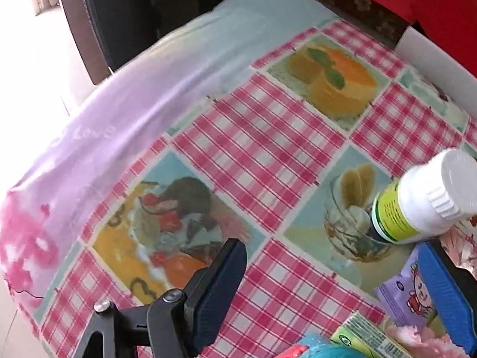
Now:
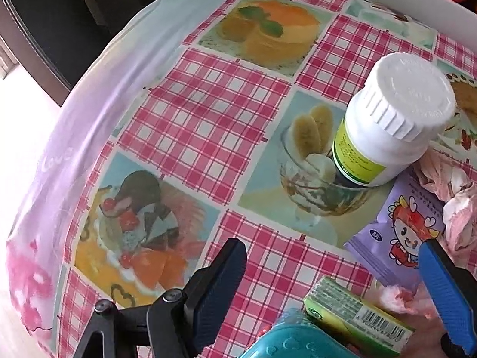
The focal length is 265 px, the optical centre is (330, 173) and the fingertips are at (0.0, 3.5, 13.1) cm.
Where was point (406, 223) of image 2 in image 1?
[422, 280]
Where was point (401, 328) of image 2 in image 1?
out of view
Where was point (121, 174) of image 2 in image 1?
[170, 174]
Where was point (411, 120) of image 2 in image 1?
[458, 207]
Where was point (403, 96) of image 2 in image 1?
[455, 186]
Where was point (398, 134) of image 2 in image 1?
[444, 213]
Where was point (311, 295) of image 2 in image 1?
[346, 324]
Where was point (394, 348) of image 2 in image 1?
out of view
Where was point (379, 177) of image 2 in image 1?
[408, 239]
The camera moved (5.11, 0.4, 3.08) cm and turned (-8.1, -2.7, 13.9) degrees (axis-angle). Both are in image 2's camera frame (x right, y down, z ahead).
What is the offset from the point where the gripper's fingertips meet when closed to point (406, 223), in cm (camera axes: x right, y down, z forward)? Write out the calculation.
Same point in image 1: (422, 280)
Lens distortion: too large to triangulate
Depth ≈ 17.7 cm
Right of the camera ≈ 5.3 cm
Down from the camera ≈ 3.5 cm
Offset = (right, down, depth) - fingertips = (5.3, 3.5, 17.7) - (0.0, 3.5, 13.1) = (5.3, 0.0, 4.6) cm
Between the fingers? no
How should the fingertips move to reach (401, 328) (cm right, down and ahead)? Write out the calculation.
Same point in image 1: out of view, so can't triangulate
Depth ≈ 12.3 cm
Right of the camera ≈ 3.9 cm
Down from the camera ≈ 8.5 cm
Offset = (right, down, depth) - fingertips = (3.9, 8.5, 12.3) - (0.0, 3.5, 13.1) = (3.9, 5.0, -0.8) cm
Between the fingers? no
